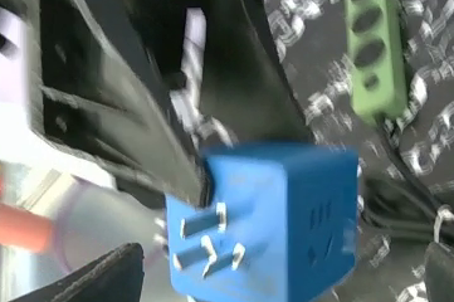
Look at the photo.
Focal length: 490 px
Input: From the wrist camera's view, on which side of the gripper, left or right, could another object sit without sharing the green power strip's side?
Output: left
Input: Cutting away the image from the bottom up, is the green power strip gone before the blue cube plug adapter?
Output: no
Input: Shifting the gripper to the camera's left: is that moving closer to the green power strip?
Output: no
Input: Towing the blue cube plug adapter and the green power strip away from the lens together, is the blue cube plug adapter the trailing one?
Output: yes
